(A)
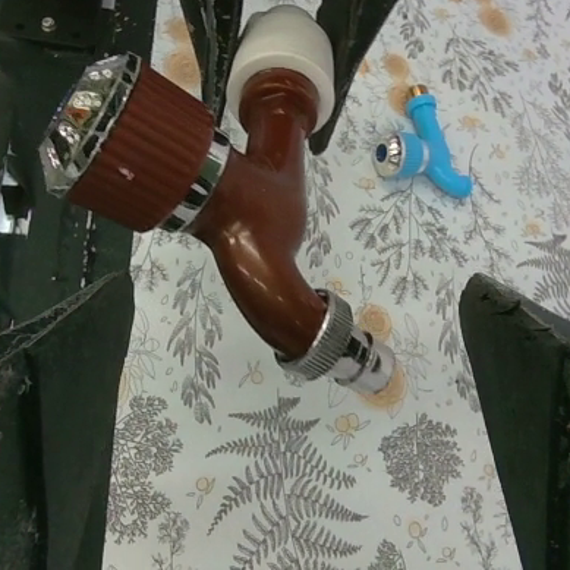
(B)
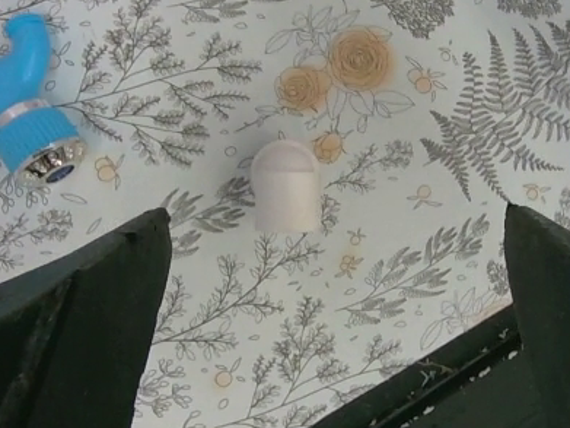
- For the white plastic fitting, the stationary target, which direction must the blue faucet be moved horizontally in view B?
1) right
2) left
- 1) right
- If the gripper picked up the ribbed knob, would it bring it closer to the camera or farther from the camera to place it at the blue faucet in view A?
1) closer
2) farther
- 2) farther
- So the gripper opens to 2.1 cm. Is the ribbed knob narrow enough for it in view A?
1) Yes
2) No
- 2) No
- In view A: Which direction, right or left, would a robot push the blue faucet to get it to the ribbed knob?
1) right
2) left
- 2) left
